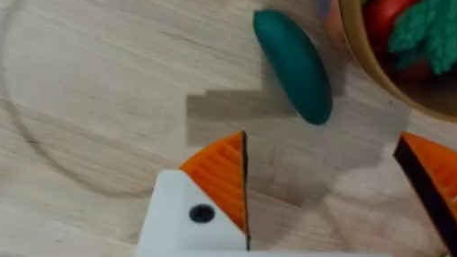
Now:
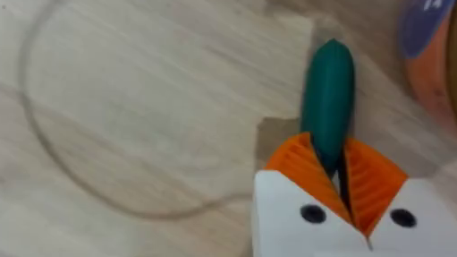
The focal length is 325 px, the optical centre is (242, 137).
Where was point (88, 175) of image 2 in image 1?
[75, 164]
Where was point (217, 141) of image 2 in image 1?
[185, 113]
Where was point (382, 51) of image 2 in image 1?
[308, 13]
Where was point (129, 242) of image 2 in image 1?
[122, 219]
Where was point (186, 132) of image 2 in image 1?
[157, 110]
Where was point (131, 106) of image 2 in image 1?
[104, 94]
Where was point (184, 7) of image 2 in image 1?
[136, 0]
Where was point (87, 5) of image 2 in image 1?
[50, 10]
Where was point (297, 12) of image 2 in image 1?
out of view
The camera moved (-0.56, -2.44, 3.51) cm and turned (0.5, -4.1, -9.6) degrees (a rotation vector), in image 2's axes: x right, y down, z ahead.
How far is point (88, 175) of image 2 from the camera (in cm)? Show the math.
Match in image 1: (75, 164)
Lens distortion: small
Without the rotation = (75, 164) rotated by (-0.5, 4.1, 9.6) degrees = (101, 140)
Shift in y = 140 - 175 = -35 px
Pixels from centre = 140 - 137 = 3 px
Depth = (focal length · move down - pixels from centre · move ahead) / shift = (325 · (-2.44) - 3 · 3.51) / (-35) = (-793 - 10.53) / (-35) = -803.53 / (-35) = 23.0 cm
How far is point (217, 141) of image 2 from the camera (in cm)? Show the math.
Match in image 1: (185, 113)
Lens distortion: small
Without the rotation = (185, 113) rotated by (-0.5, 4.1, 9.6) degrees = (213, 109)
Shift in y = 109 - 141 = -32 px
Pixels from centre = 109 - 137 = -28 px
Depth = (focal length · move down - pixels from centre · move ahead) / shift = (325 · (-2.44) - (-28) · 3.51) / (-32) = (-793 - (-98.28)) / (-32) = -694.72 / (-32) = 21.7 cm
